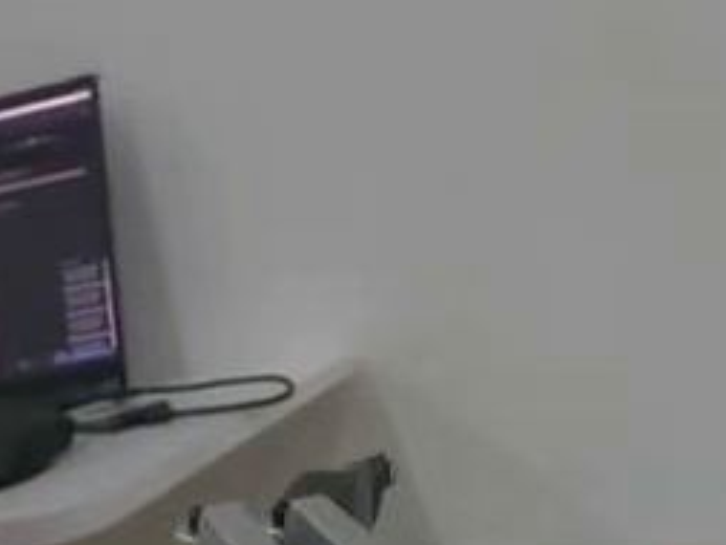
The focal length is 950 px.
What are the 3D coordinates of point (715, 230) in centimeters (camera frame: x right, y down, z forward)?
(25.7, -3.0, 65.5)

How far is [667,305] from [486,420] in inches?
6.60

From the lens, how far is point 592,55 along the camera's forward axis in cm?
67.8

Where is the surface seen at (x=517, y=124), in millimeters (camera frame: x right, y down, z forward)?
(118, -112, 704)

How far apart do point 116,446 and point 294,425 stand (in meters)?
0.217

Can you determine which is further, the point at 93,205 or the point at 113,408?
the point at 93,205

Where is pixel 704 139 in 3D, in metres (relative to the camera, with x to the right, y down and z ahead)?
(0.247, -0.097, 0.652)

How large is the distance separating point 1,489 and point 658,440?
17.01 inches

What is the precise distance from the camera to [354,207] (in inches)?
29.95

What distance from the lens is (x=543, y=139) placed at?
698mm

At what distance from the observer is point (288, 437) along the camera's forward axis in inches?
31.48

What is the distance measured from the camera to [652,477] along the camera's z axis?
690 mm

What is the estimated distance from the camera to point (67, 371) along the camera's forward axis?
81.9 cm

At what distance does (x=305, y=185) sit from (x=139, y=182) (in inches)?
5.90

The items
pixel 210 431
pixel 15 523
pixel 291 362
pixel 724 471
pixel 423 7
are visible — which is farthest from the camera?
pixel 291 362

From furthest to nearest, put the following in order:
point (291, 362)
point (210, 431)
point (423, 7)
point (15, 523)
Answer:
point (291, 362), point (423, 7), point (210, 431), point (15, 523)

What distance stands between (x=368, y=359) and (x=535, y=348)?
5.36 inches

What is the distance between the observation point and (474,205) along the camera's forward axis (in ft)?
2.371

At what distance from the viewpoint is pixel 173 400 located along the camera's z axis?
0.693 metres

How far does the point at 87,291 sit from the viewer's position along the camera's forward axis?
818 mm

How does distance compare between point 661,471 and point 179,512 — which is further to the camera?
point 179,512

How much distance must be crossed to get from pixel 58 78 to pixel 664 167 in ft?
1.692

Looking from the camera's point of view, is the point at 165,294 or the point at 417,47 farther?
the point at 165,294
